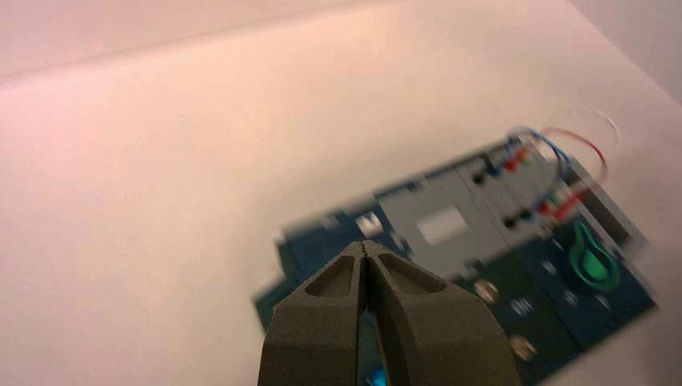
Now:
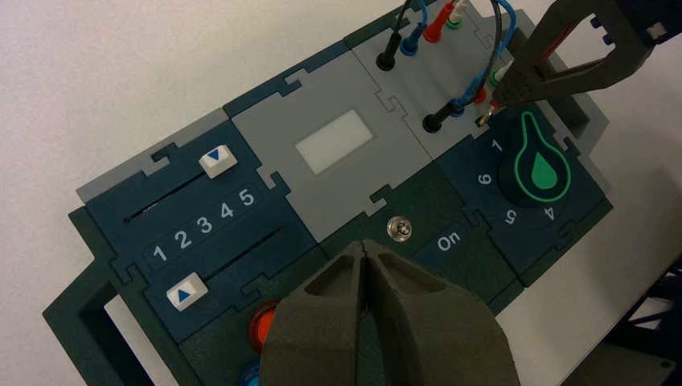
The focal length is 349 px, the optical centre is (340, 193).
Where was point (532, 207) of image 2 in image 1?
[588, 295]
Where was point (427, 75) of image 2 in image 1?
[506, 191]
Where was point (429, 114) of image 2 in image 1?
[506, 215]
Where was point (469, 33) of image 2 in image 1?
[537, 169]
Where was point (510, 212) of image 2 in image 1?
[570, 294]
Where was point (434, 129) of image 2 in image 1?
[510, 225]
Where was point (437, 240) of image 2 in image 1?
[515, 306]
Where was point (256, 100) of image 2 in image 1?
[393, 191]
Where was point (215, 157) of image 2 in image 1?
[366, 220]
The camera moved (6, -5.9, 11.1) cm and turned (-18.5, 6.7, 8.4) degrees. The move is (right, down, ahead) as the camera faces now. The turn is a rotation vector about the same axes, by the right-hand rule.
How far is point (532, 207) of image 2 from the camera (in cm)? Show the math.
Same point in image 1: (588, 295)
Lens distortion: small
With the camera's turn undone = (588, 295) rotated by (18.5, -6.7, -8.4) degrees = (529, 146)
Disparity in y = 146 - 207 = -61 px
Pixels from centre = 146 - 193 = -47 px
Depth = (focal length · move down - pixels from centre · move ahead) / disparity = (349 · (-5.9) - (-47) · 11.1) / (-61) = (-2059.1 - (-521.7)) / (-61) = -1537.4 / (-61) = 25.2 cm
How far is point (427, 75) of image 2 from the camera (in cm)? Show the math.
Same point in image 1: (506, 191)
Lens distortion: small
With the camera's turn undone = (506, 191) rotated by (18.5, -6.7, -8.4) degrees = (457, 55)
Disparity in x = 457 - 427 = 30 px
Pixels from centre = 457 - 340 = 117 px
Depth = (focal length · move right - pixels from centre · move ahead) / disparity = (349 · 6 - 117 · 11.1) / 30 = (2094 - 1298.7) / 30 = 795.3 / 30 = 26.5 cm
